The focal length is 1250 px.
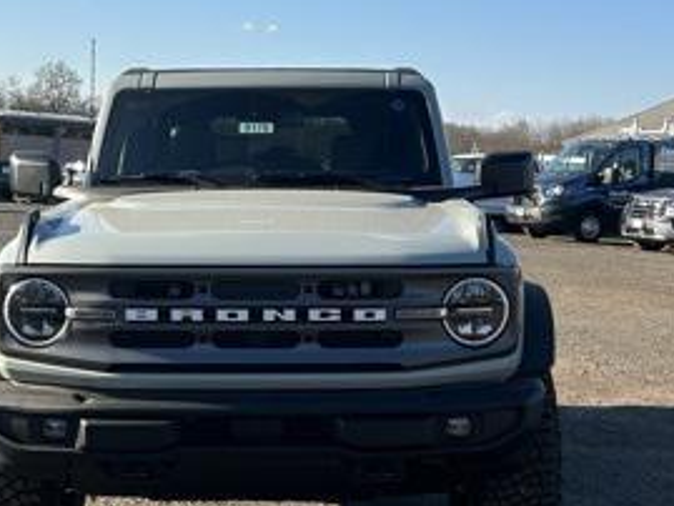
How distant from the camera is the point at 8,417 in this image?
154 inches

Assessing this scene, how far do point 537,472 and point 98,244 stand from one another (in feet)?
5.55

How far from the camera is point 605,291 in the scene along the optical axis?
1514 cm

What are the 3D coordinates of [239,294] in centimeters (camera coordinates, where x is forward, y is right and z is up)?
(399, -31, -13)

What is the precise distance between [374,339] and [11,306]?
3.93ft

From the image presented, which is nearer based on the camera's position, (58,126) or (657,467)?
(657,467)

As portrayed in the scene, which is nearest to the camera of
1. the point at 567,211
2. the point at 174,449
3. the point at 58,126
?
the point at 174,449

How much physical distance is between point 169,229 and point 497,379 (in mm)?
1230

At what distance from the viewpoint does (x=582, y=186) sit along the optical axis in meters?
25.8

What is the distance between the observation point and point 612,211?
2585cm

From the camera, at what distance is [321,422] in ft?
12.5

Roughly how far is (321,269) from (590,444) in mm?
3356

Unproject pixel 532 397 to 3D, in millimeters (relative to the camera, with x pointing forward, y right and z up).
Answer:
(4011, 621, -460)

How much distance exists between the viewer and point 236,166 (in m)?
5.58

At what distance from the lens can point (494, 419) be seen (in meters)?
3.93

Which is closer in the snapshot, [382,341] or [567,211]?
[382,341]

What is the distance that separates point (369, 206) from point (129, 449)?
5.05 ft

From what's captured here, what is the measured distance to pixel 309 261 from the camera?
3.97 meters

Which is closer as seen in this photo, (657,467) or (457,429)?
(457,429)

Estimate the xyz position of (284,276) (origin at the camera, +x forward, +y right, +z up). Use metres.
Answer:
(3.96, -0.17, -0.08)

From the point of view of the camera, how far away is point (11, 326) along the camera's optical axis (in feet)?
13.3

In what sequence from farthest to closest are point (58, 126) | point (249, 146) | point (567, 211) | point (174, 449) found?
point (58, 126)
point (567, 211)
point (249, 146)
point (174, 449)

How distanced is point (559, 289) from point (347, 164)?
10125 mm
